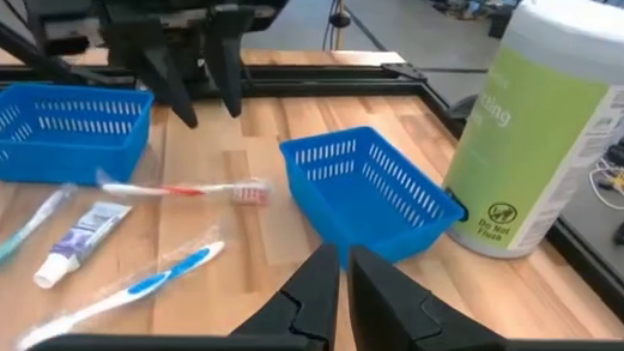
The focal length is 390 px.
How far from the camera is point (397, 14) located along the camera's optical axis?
4.052 metres

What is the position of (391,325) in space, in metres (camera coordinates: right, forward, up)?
(0.013, 0.064, -0.025)

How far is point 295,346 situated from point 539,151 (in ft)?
1.053

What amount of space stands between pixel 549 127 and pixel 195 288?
29.9 cm

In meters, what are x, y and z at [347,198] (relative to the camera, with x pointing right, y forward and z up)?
(0.038, 0.414, -0.025)

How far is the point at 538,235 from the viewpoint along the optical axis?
357mm

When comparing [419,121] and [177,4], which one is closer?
[177,4]

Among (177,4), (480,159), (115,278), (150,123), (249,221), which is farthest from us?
(150,123)

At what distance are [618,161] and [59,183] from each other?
2617 mm

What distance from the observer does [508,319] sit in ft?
1.044

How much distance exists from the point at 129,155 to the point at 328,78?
343 mm

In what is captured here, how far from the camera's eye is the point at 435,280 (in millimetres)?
343

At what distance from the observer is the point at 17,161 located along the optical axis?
1.193ft

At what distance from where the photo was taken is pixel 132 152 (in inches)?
15.43

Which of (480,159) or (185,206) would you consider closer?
(480,159)

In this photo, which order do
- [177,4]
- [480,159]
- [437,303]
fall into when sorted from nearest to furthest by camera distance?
[437,303], [177,4], [480,159]

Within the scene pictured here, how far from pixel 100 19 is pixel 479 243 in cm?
35.5

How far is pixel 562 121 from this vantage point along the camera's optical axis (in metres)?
0.281

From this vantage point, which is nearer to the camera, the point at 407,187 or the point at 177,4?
the point at 177,4

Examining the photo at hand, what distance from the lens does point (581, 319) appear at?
1.069 feet

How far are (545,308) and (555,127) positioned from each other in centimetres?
15.9

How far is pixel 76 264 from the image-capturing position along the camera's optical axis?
307mm

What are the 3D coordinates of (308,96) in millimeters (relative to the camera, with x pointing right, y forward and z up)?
(-5, 593, 119)
